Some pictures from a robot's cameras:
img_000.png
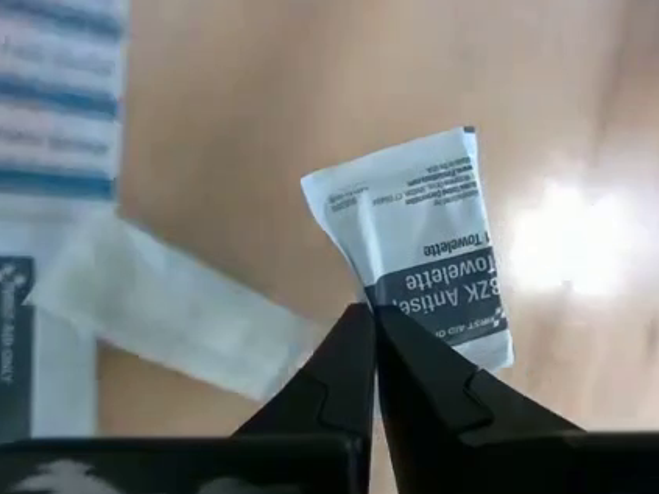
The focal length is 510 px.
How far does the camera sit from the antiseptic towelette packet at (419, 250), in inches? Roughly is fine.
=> 4
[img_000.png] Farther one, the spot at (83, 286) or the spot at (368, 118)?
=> spot at (368, 118)
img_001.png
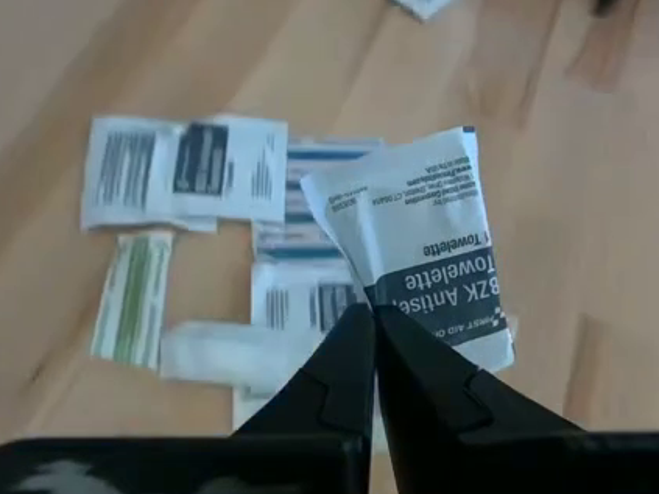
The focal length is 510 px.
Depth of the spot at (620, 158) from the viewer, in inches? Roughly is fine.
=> 10
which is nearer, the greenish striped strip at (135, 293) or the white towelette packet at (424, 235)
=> white towelette packet
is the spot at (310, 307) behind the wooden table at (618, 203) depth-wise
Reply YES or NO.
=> NO
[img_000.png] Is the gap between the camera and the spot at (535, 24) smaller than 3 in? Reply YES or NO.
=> NO
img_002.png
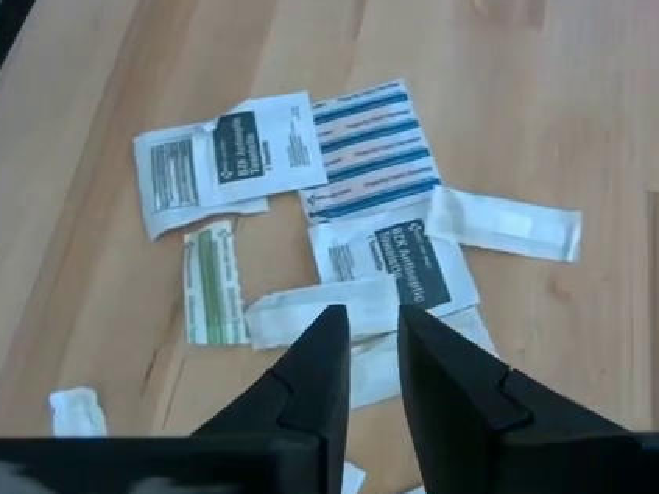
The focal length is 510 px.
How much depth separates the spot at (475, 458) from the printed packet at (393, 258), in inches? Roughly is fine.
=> 5
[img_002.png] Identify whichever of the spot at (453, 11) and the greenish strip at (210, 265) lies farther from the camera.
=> spot at (453, 11)
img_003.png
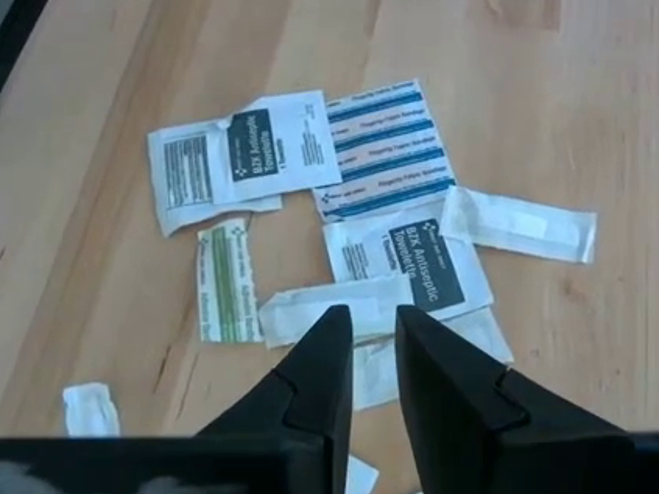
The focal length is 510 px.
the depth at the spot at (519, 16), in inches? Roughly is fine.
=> 10
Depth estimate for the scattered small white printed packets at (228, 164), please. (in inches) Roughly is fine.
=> 9
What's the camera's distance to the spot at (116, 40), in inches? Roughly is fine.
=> 10
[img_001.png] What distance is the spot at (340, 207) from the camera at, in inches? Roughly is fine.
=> 4
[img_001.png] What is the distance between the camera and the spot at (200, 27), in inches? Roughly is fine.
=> 10
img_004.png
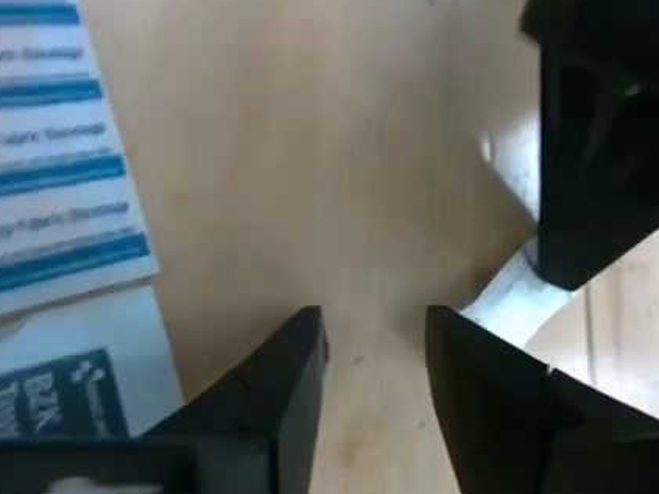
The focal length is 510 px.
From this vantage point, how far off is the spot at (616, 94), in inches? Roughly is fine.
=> 4
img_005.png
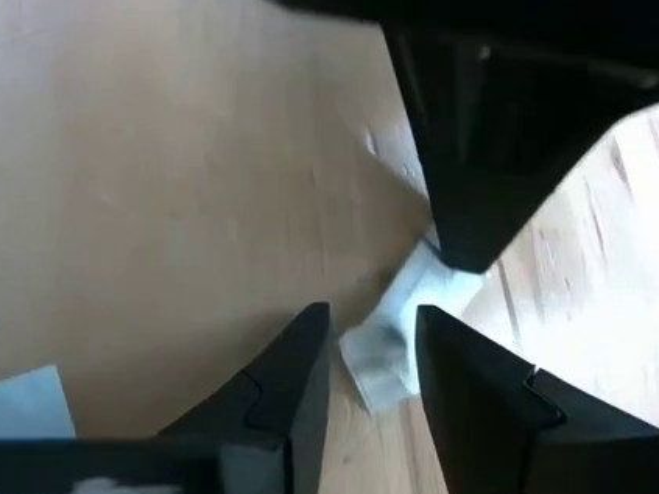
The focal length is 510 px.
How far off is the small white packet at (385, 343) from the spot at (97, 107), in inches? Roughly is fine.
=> 3
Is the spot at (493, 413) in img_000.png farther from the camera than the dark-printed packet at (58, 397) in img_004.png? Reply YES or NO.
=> NO
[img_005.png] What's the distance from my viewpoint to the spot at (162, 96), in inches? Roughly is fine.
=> 4
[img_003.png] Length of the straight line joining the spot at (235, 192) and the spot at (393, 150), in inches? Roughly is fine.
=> 3
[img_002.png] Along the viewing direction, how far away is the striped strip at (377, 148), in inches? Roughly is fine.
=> 9
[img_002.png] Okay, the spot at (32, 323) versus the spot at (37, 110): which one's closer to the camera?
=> spot at (32, 323)
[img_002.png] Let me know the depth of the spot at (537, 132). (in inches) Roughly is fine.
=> 9
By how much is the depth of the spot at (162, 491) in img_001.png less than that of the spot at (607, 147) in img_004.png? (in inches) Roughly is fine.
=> 3
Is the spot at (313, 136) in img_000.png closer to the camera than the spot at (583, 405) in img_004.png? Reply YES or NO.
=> NO
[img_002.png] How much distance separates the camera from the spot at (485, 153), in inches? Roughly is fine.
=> 9
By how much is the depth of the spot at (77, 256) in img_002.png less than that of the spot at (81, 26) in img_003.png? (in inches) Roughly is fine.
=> 2
